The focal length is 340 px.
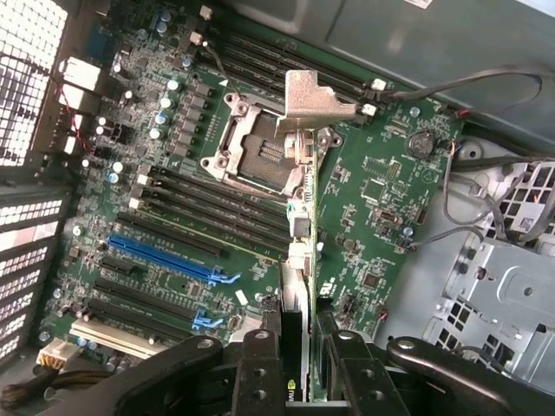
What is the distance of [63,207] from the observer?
27.9 cm

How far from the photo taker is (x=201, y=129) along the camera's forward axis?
0.280m

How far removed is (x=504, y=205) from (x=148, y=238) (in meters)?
0.309

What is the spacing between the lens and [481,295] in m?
0.220

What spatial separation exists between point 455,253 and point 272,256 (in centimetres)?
17.3

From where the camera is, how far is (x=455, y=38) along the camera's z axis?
0.193 meters

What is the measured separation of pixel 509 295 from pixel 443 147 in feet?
0.422

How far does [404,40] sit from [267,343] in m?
0.208

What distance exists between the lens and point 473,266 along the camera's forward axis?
0.744 ft

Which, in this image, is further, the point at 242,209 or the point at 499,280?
the point at 242,209

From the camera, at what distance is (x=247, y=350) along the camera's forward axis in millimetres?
98

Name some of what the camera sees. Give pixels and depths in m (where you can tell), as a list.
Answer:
- square processor socket (246, 152): 0.281 m
- gpu (299, 246)
- green motherboard (395, 200): 0.292 m

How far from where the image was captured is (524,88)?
21.4 cm

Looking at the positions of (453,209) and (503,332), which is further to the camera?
(453,209)

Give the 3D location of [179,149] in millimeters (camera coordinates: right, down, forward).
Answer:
(-79, -51, 278)

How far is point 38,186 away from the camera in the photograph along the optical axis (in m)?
0.249

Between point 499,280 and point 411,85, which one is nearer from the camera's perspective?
point 499,280

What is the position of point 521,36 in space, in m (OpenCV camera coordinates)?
(0.122, -0.088, 0.169)
